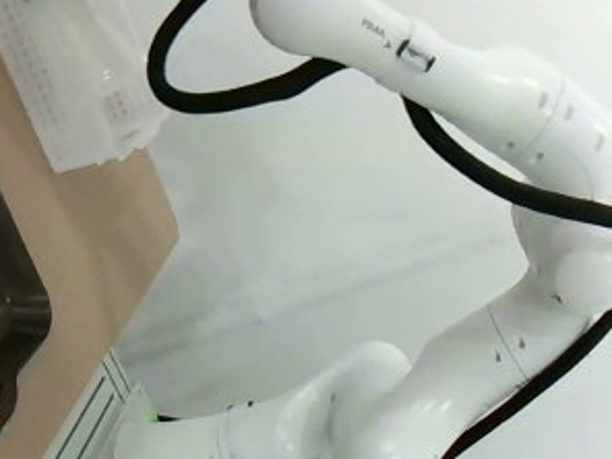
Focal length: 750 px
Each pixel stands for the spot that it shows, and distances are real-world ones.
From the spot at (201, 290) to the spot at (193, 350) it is 0.6 feet.
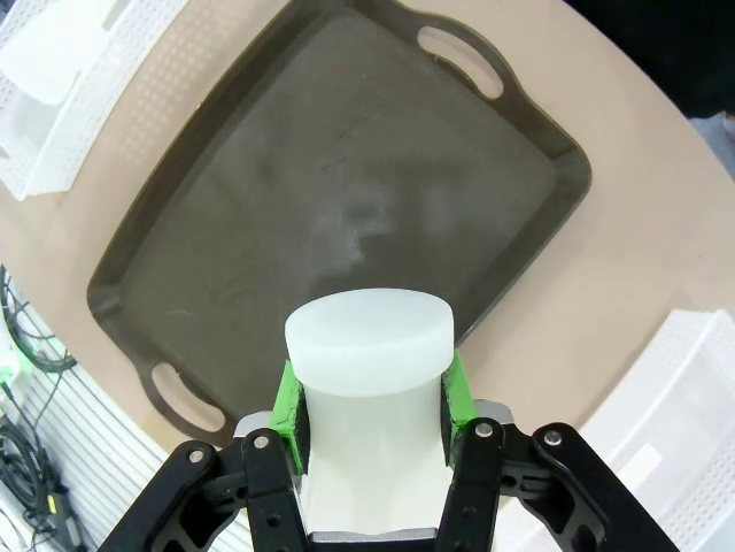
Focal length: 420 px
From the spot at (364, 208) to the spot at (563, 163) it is 0.5 feet.
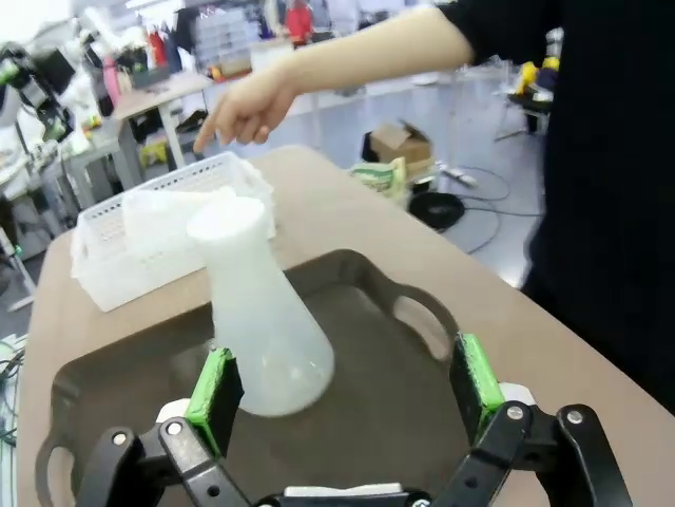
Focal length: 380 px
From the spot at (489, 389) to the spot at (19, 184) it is 8.9 feet.
